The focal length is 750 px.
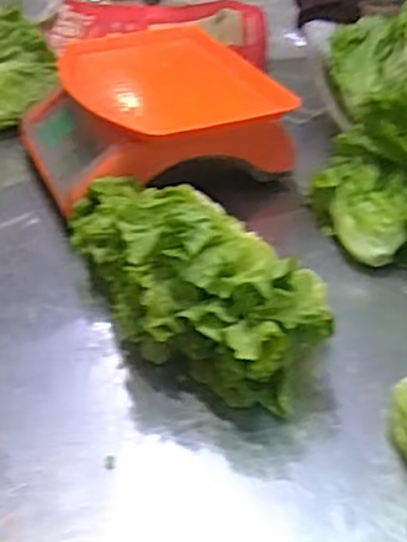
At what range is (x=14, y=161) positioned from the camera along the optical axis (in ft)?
3.476

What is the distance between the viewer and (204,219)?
679mm

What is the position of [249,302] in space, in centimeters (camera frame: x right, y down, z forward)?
(3.7, 2.5, 61.6)

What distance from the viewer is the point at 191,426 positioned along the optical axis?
2.095 ft

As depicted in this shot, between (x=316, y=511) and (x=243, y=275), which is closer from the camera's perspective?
(x=316, y=511)

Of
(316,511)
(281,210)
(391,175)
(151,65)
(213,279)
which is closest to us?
(316,511)

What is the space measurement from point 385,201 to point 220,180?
202 millimetres

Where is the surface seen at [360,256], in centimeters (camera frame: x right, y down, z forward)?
(16.6, -1.6, 80.9)

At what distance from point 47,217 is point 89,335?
0.721 ft

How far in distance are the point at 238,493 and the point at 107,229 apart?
0.300 m

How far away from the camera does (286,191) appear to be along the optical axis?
0.936 metres

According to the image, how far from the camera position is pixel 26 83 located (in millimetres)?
1048

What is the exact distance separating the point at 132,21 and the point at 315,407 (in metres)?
0.990

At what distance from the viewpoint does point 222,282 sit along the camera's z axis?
25.25 inches

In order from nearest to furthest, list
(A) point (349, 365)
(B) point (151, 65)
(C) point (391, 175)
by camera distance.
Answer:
(A) point (349, 365) → (C) point (391, 175) → (B) point (151, 65)

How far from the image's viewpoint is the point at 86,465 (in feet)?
1.965

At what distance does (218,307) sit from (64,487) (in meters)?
0.187

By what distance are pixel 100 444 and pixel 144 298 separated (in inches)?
4.91

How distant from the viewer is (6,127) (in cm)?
103.7

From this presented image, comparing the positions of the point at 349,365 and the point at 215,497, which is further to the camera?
the point at 349,365

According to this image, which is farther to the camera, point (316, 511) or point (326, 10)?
point (326, 10)

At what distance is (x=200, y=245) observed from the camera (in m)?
0.640

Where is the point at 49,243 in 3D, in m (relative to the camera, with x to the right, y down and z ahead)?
(-0.174, -0.031, 0.840)
